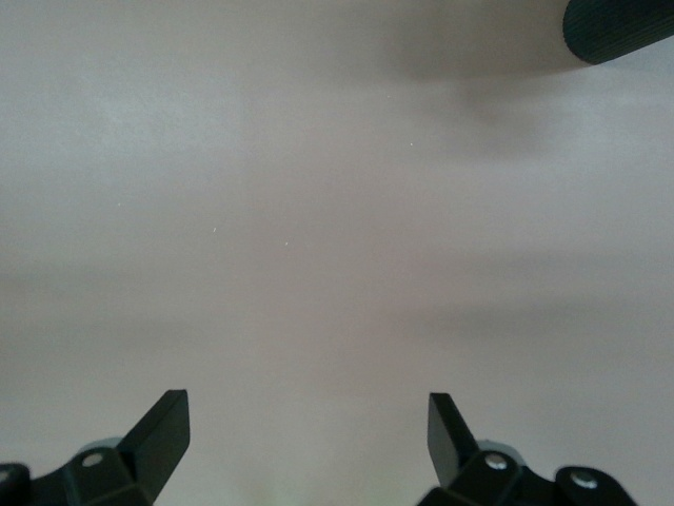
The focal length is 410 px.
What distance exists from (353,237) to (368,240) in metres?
0.021

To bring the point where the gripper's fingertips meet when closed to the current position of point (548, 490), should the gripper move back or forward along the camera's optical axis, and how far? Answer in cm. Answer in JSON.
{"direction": "back", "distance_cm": 6.4}

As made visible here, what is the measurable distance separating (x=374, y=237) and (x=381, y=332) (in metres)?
0.137

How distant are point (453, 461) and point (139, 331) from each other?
56.5cm

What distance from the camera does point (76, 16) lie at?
49.8cm

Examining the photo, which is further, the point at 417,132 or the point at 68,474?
the point at 417,132

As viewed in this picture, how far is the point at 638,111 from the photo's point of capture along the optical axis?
524 mm

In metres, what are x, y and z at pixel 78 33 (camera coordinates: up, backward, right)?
(0.275, -0.502, -0.325)

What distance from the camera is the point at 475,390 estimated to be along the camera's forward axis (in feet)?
1.969

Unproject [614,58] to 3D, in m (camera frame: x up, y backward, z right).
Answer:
(0.239, -0.493, 0.335)

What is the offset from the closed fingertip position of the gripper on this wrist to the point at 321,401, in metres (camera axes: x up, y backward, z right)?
(-0.157, -0.439, -0.016)

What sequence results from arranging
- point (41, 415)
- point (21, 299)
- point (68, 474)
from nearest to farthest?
point (68, 474), point (21, 299), point (41, 415)

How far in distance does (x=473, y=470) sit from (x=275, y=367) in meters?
0.517

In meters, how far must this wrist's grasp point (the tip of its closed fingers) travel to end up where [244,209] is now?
0.417

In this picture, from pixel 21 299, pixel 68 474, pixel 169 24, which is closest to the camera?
pixel 68 474

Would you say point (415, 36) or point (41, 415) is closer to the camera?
point (415, 36)

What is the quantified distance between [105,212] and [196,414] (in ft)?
1.047

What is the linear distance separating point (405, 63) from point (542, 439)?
579 mm

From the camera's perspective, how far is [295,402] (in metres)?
0.603

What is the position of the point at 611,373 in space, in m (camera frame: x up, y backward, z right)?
(-0.176, -0.596, 0.401)

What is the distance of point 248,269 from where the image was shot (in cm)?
56.2

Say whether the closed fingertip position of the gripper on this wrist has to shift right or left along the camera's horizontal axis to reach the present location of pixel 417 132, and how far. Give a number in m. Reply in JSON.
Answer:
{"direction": "right", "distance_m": 0.112}

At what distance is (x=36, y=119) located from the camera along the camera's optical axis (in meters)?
0.522

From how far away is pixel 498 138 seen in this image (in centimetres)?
52.9

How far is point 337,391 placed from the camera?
1.968ft

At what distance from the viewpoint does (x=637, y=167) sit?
0.537 m

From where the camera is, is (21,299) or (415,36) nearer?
(415,36)
